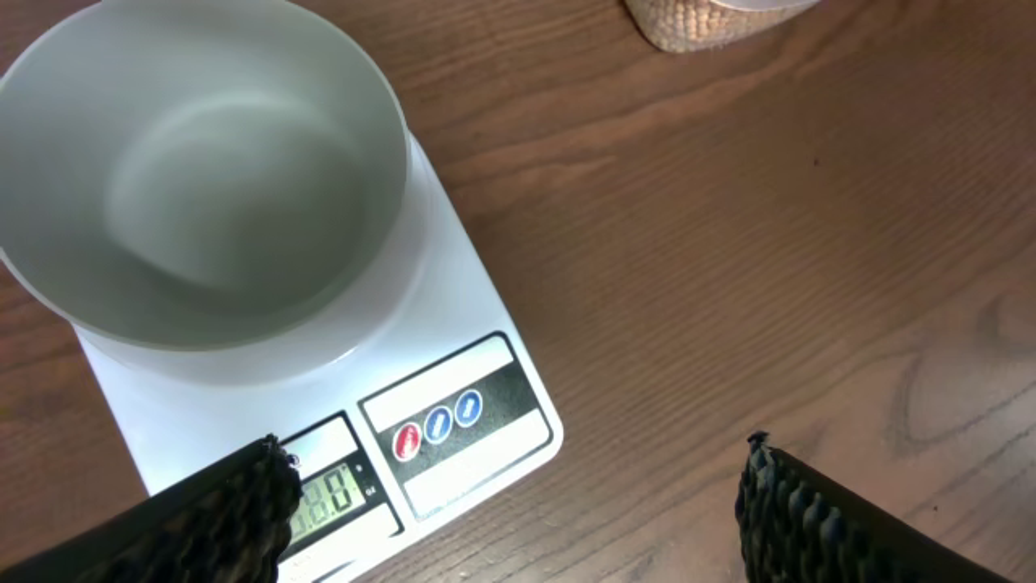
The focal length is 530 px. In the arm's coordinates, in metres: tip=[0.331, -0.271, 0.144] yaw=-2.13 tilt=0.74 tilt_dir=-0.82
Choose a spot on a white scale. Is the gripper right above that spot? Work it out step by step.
White scale: pixel (484, 462)
Where the gripper would land: (447, 448)
Error right in the image ≈ 0.016 m
Error up in the image ≈ -0.005 m
Image right, in the arm's axes = (cos(yaw), sin(yaw)) = (cos(-2.13), sin(-2.13)) = (-0.531, -0.848)
Image up, in the arm's axes = (-sin(yaw), cos(yaw)) = (0.848, -0.531)
Move = error right * image right + error up * image up = 0.016 * (-0.531, -0.848) + (-0.005) * (0.848, -0.531) = (-0.013, -0.011) m
Target = tip + move = (0.331, -0.271) + (-0.013, -0.011) = (0.318, -0.282) m
Length of the move = sqrt((-0.013)^2 + (-0.011)^2) = 0.017 m
Lined up (within 0.02 m)? 0.017 < 0.02, so yes
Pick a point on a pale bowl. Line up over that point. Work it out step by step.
Pale bowl: pixel (193, 178)
Where the gripper would land: (447, 448)
Error right in the image ≈ -0.103 m
Error up in the image ≈ 0.098 m
Image right, in the arm's axes = (cos(yaw), sin(yaw)) = (cos(-2.13), sin(-2.13)) = (-0.531, -0.848)
Image up, in the arm's axes = (-sin(yaw), cos(yaw)) = (0.848, -0.531)
Move = error right * image right + error up * image up = -0.103 * (-0.531, -0.848) + 0.098 * (0.848, -0.531) = (0.138, 0.035) m
Target = tip + move = (0.331, -0.271) + (0.138, 0.035) = (0.469, -0.236) m
Length of the move = sqrt(0.138^2 + 0.035^2) = 0.142 m
Lined up already (within 0.02 m)? 0.142 >= 0.02, so no
